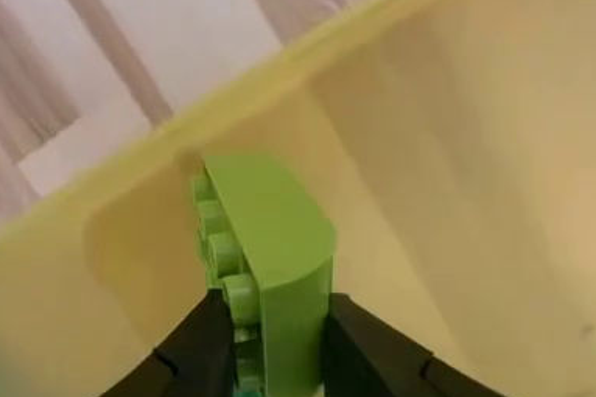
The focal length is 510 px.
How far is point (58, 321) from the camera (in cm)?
17.0
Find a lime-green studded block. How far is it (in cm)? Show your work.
Location: (266, 231)
Endpoints: (223, 289), (331, 276)
Size in pixels = √((331 − 223)² + (289 − 276)²) = 109 px
Real size ≈ 1.9 cm
Distance = focal length × real size / size in pixels = 510 × 1.9 / 109 = 8.9 cm
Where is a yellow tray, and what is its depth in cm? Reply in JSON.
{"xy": [490, 117], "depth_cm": 13.9}
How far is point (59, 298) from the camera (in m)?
0.167
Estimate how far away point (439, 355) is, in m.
0.161
